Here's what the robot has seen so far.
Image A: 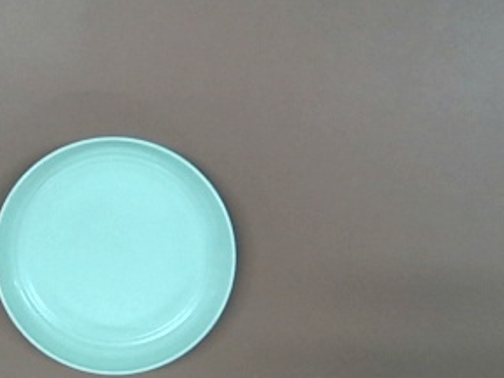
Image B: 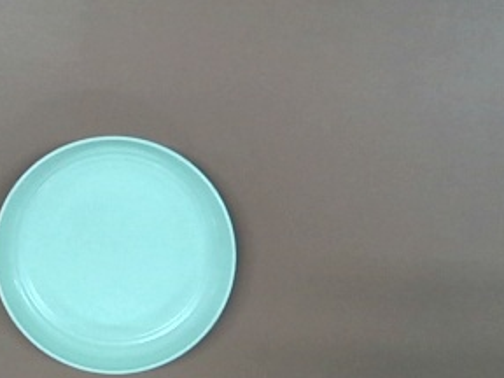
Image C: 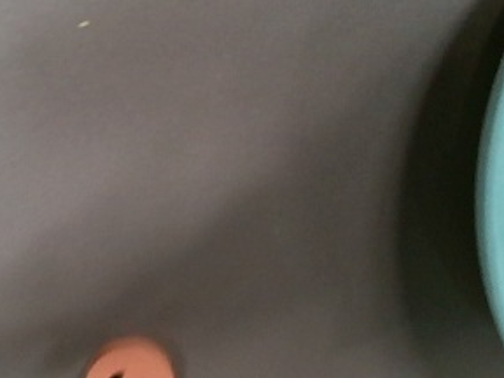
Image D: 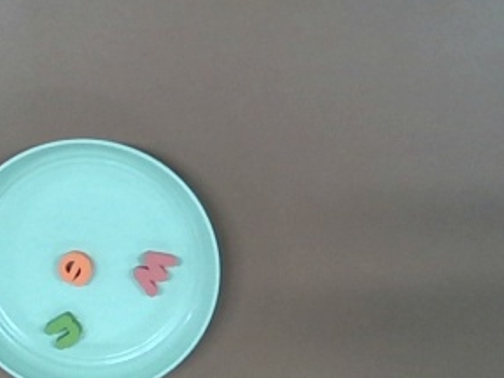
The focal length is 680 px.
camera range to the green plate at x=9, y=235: 49.1 centimetres.
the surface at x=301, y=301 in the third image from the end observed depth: 58.7 centimetres.
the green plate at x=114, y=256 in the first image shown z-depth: 56.0 centimetres.
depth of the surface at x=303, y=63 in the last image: 49.8 centimetres.
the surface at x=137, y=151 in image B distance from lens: 54.2 centimetres.
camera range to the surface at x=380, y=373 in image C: 20.8 centimetres.
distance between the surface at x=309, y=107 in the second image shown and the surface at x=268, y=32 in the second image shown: 7.0 centimetres.
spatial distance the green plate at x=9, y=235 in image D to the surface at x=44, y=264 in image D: 3.5 centimetres.
